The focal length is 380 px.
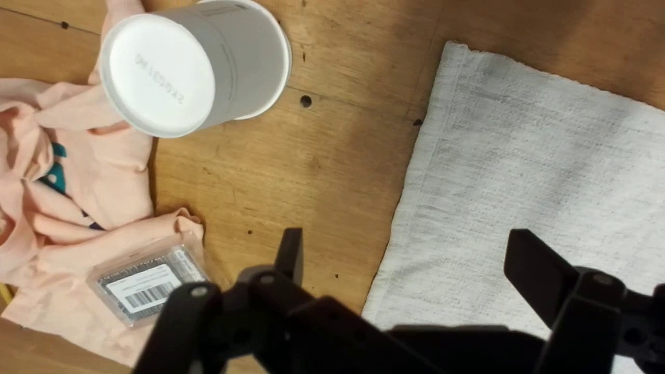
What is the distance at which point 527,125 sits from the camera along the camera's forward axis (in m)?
0.29

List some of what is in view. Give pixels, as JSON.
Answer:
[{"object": "small clear plastic case", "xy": [148, 288]}]

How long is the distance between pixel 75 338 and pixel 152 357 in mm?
436

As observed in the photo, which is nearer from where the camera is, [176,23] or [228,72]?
[176,23]

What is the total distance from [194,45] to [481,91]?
0.21 metres

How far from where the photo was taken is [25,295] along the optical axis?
1.309 feet

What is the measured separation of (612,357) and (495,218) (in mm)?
262

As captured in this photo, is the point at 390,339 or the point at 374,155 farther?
the point at 374,155

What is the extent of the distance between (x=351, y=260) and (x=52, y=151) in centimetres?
27.8

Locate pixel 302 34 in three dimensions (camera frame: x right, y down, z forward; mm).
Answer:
(-24, -117, 287)

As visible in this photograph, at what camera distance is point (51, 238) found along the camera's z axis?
13.96 inches

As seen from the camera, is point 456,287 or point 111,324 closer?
point 456,287

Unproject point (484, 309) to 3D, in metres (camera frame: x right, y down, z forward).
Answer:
(0.144, 0.115, 0.365)

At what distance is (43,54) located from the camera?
0.31 m

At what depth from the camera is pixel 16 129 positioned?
300 mm

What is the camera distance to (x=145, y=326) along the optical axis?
40.1 centimetres

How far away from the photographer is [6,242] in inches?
12.69

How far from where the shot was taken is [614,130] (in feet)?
0.95
